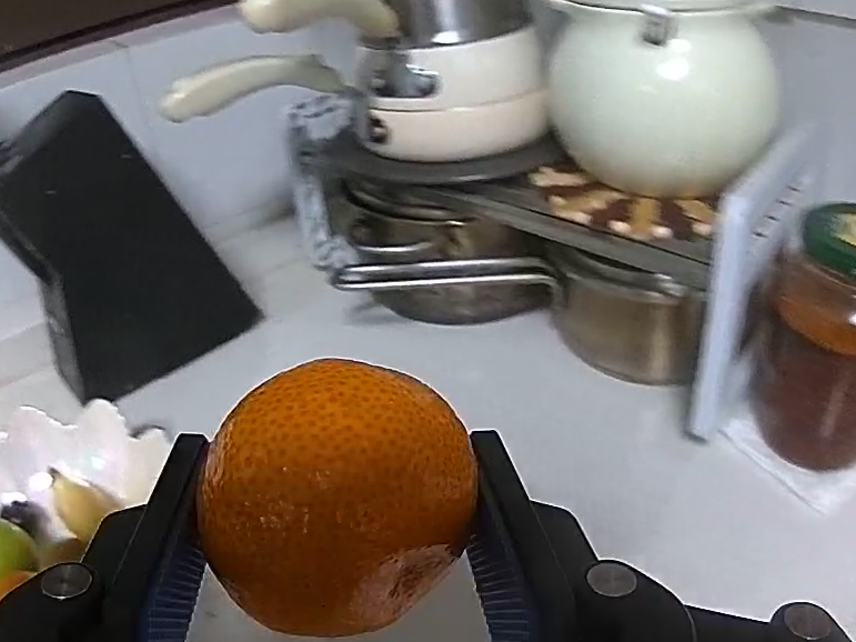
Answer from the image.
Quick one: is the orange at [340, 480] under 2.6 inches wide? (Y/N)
Y
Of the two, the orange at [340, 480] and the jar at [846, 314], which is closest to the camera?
The orange
